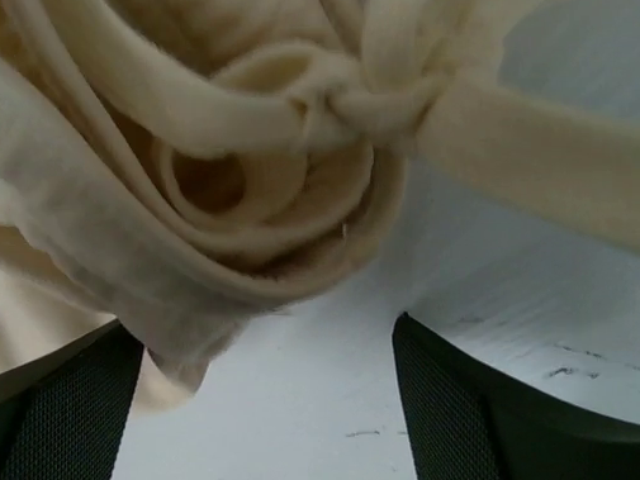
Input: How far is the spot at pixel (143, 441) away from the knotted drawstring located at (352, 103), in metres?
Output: 0.229
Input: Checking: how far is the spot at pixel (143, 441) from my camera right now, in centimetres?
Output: 24.6
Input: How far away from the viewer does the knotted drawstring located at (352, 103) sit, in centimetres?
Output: 8.3
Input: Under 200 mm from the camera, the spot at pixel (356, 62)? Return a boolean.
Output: True
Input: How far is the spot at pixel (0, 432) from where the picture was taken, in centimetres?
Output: 6.9
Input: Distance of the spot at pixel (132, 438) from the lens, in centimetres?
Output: 24.6
